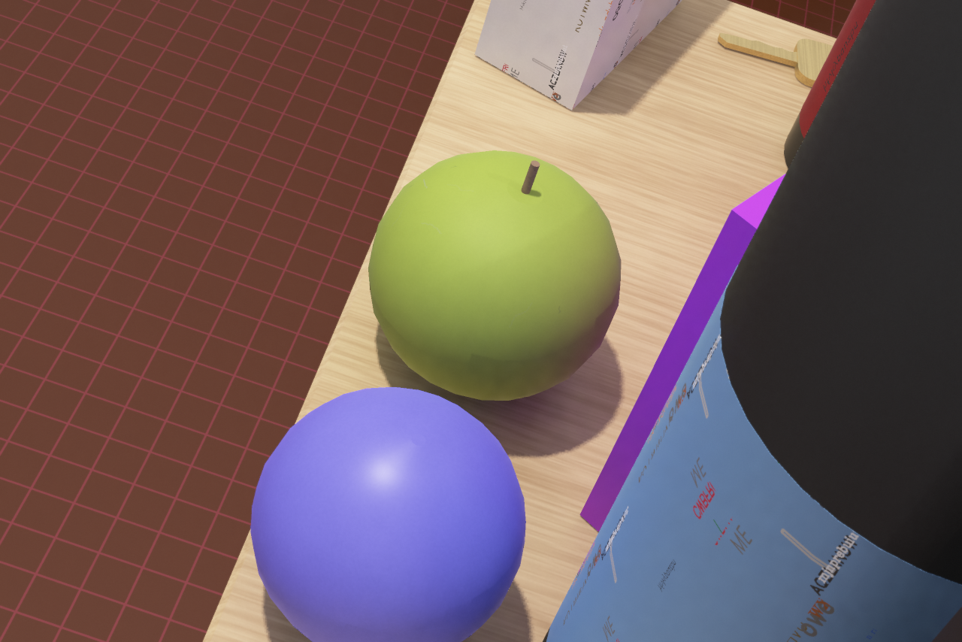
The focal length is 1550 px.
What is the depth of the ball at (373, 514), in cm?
36.5
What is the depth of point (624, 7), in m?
0.549
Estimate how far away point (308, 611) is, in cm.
35.6
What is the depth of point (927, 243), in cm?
21.7
